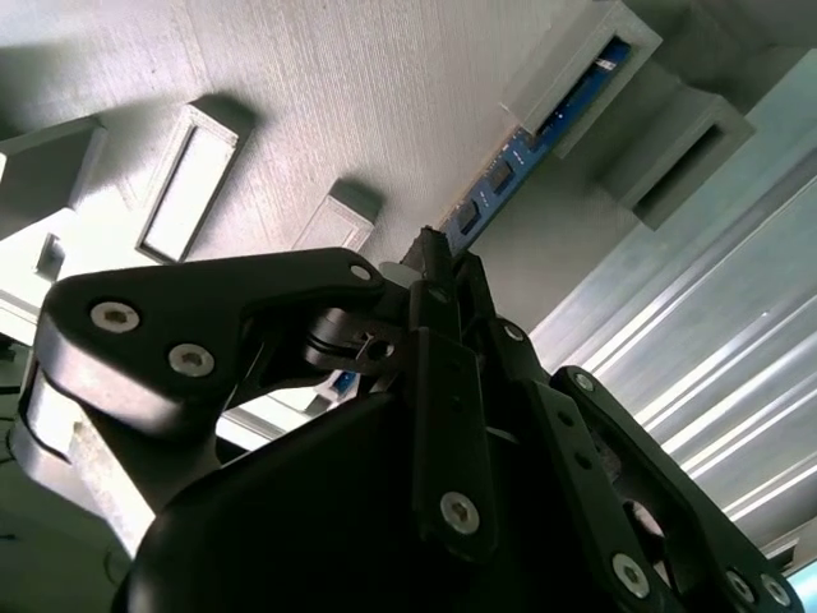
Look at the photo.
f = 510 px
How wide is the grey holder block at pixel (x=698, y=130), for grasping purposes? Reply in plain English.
Just about 23 millimetres.
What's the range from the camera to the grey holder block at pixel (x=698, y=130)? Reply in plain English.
129 millimetres.
